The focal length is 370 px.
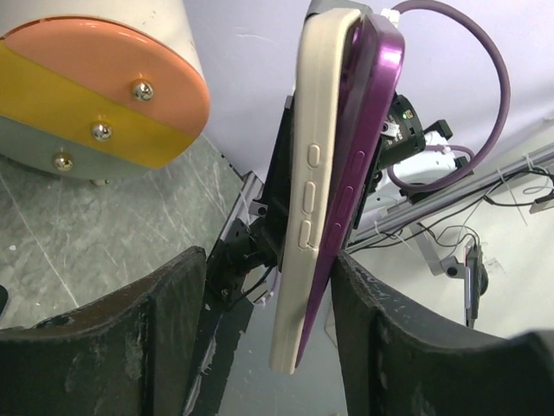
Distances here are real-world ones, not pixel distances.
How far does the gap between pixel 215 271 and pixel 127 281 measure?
16.8 cm

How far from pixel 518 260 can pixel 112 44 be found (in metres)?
1.285

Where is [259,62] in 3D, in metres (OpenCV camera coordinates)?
(-0.037, -0.305, 0.786)

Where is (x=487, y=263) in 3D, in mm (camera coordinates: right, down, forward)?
(687, 181, 1198)

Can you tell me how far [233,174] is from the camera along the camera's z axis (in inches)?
34.10

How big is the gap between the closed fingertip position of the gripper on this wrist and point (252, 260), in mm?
523

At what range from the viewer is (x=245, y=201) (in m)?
0.831

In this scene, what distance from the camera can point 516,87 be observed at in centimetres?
76.6

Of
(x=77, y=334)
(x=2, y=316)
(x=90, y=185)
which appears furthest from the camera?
(x=90, y=185)

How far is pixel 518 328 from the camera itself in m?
1.341

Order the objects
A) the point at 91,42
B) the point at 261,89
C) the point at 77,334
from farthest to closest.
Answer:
1. the point at 261,89
2. the point at 91,42
3. the point at 77,334

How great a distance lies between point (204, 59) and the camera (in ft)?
2.627

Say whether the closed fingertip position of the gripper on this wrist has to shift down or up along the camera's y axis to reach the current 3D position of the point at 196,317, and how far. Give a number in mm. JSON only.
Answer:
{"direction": "down", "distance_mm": 20}

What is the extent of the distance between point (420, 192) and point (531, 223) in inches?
29.59

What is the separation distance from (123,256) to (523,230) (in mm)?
1125

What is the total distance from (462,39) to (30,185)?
2.553ft

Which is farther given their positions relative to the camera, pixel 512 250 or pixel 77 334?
pixel 512 250

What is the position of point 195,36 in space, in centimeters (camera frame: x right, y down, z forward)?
(-17.0, -35.5, 77.7)

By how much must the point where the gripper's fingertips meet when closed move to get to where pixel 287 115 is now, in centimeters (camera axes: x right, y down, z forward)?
(1.1, -8.2, 10.8)

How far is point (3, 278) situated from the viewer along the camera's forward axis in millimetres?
394

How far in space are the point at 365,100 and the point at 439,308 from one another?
1.417m

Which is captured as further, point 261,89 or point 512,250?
point 512,250

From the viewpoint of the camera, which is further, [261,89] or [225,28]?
[261,89]

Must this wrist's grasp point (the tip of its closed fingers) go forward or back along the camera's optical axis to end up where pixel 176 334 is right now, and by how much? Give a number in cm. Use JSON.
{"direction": "back", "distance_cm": 4.3}

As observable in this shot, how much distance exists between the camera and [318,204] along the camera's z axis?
116 mm

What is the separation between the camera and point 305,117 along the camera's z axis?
0.106 meters

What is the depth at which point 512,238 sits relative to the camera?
113.2 centimetres
